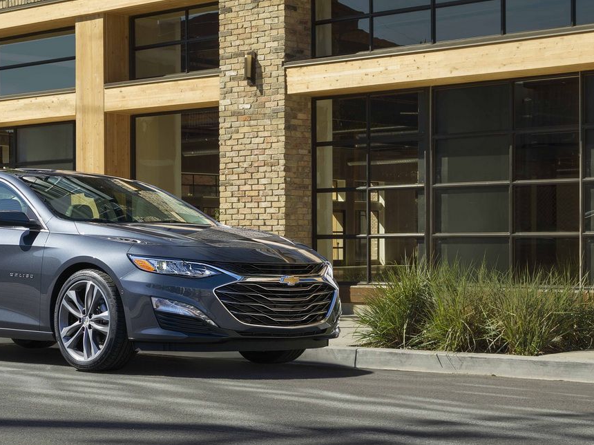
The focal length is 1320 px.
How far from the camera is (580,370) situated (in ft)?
34.7

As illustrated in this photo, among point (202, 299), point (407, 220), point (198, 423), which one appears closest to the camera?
point (198, 423)

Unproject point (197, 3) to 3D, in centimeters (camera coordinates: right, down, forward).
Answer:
(-140, -308, 1847)

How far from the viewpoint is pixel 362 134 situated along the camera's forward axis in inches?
670

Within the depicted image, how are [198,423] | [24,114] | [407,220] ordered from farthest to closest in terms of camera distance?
[24,114], [407,220], [198,423]

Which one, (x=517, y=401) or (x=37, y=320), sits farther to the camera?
(x=37, y=320)

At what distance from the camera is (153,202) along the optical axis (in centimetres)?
1164

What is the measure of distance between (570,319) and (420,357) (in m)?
1.46

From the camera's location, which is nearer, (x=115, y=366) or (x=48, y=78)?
(x=115, y=366)

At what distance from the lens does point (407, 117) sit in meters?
16.5

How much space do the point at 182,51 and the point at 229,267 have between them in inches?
370

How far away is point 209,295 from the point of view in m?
9.76

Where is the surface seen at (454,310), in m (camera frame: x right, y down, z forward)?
(1.37, 0.76, 11.66)

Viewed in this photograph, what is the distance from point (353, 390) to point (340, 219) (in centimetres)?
794

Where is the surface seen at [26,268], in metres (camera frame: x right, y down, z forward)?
(-2.18, 0.37, 10.58)

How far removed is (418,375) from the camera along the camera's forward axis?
35.1 feet

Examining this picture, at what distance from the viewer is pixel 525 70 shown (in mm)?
15099

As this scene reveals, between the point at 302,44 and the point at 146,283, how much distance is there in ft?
26.5

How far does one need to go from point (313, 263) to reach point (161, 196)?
84.4 inches

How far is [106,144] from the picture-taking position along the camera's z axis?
754 inches

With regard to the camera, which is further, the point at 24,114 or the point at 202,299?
the point at 24,114

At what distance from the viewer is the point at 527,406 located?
8623mm

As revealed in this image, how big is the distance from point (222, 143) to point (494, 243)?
4.05 m
